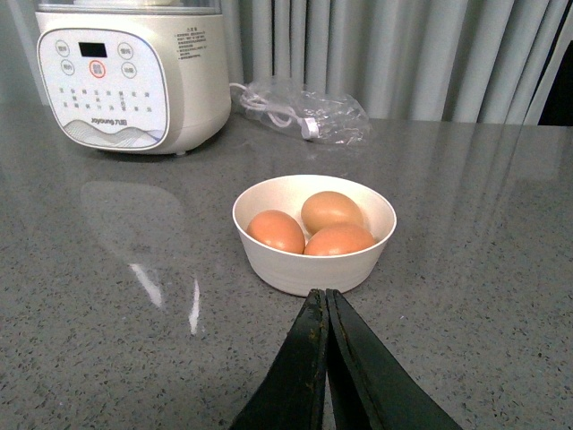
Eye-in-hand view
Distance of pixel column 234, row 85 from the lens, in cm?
62.1 cm
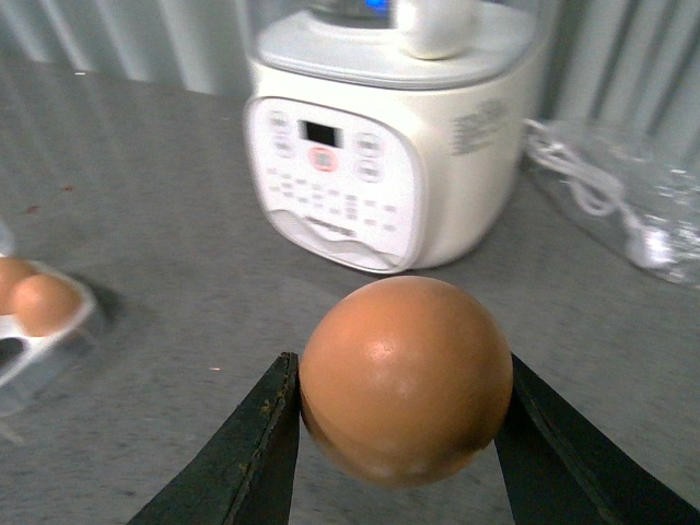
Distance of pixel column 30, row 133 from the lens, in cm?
63.7 cm
